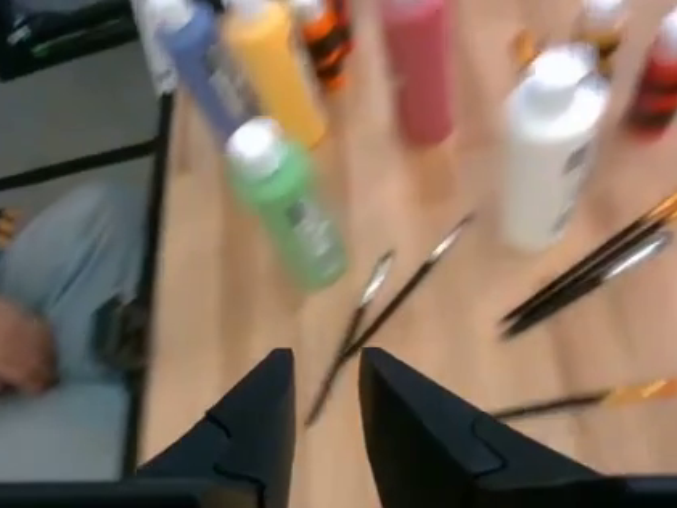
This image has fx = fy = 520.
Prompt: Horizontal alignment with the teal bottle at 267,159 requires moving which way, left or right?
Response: left

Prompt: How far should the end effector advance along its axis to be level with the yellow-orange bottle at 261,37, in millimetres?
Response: 334 millimetres

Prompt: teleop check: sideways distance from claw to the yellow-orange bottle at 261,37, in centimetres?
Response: 3.0 centimetres left

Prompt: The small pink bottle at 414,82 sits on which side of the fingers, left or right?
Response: right

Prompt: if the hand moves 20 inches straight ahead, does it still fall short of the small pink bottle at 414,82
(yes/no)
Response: no

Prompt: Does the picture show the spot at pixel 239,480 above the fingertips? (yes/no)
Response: no

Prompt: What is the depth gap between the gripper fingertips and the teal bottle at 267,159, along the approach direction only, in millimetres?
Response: 220 millimetres

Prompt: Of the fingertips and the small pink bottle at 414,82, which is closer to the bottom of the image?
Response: the fingertips

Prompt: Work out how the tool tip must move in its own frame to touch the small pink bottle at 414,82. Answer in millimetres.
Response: 87 millimetres right; 61 millimetres up; 331 millimetres forward

